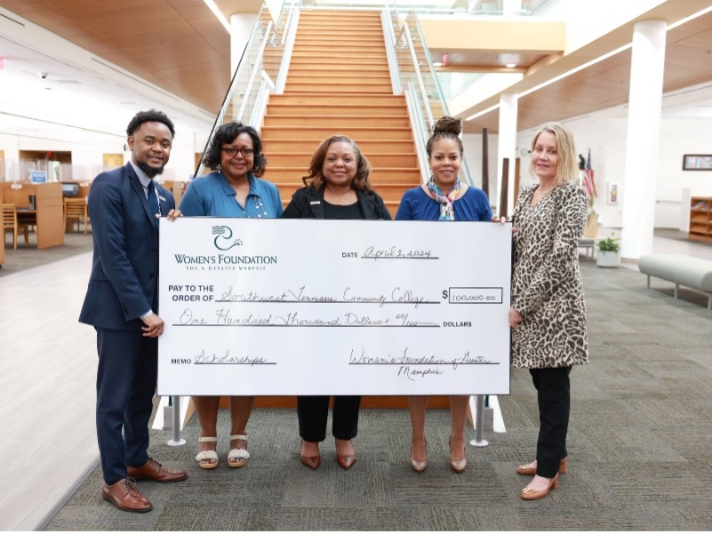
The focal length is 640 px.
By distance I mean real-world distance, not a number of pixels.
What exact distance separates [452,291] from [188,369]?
1208 mm

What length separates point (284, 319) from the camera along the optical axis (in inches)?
110

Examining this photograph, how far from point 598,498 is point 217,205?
2.17 metres

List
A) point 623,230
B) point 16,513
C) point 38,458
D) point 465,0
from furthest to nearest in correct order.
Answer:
point 465,0 > point 623,230 > point 38,458 > point 16,513

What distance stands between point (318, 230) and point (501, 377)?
1057mm

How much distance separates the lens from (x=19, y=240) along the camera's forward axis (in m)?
13.4

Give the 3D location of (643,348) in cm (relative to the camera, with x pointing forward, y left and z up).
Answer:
(562, -253, -72)

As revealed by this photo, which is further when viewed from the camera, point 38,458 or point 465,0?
point 465,0

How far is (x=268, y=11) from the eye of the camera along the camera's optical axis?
9.20 meters

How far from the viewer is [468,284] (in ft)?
9.28

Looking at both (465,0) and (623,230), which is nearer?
(623,230)

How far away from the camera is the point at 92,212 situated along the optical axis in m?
2.52

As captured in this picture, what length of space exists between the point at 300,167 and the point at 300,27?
635cm

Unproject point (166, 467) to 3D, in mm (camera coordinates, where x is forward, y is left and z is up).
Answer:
(3144, 936, -993)

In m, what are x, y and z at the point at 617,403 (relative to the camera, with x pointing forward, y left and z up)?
(4.22, -1.73, -0.91)

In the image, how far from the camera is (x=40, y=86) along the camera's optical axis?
1501 cm

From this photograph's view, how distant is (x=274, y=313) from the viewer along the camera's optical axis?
9.19 feet

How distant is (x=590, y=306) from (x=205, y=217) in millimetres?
5968

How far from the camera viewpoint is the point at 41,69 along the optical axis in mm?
12427

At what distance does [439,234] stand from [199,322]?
1.12 m

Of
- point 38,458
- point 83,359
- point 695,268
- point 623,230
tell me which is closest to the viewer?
point 38,458

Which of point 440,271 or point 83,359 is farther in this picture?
point 83,359

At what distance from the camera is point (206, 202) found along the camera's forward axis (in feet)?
9.49
